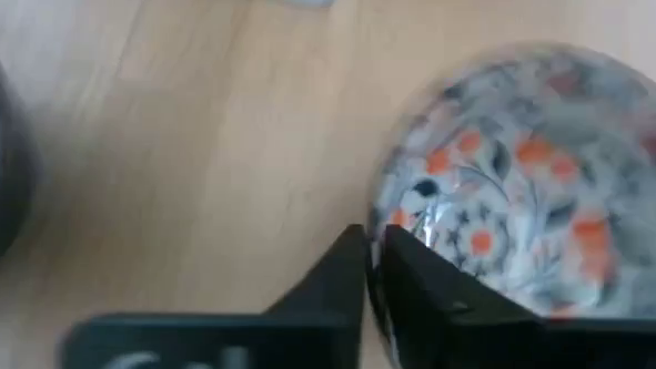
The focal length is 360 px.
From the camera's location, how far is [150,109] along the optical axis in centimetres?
16.4

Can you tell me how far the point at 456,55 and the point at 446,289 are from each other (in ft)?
0.53

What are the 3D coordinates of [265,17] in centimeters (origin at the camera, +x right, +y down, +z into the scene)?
(-3.2, -8.6, 18.4)

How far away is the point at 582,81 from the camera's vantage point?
0.13m

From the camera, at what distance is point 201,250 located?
0.15 meters

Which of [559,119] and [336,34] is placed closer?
[559,119]

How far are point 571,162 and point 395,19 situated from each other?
0.11m

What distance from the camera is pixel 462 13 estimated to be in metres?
0.20

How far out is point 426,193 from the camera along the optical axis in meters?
0.14

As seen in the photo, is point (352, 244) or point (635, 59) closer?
point (352, 244)

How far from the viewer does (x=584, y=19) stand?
21.7 cm

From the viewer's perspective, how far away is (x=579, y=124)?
0.446 feet

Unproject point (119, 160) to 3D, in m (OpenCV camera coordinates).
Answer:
(-0.090, -0.011, 0.156)

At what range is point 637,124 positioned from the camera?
13.0cm

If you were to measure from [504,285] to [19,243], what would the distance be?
19.3cm

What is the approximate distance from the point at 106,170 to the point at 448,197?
14.4 centimetres

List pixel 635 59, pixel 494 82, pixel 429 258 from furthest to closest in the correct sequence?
pixel 635 59, pixel 494 82, pixel 429 258

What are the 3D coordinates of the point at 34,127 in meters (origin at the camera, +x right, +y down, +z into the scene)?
(-0.124, -0.024, 0.154)

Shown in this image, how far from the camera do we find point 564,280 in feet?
0.46

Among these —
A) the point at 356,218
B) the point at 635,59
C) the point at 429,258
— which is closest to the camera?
the point at 429,258

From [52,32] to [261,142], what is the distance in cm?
10.7

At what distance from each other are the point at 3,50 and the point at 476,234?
0.22 m

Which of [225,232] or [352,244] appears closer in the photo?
[352,244]
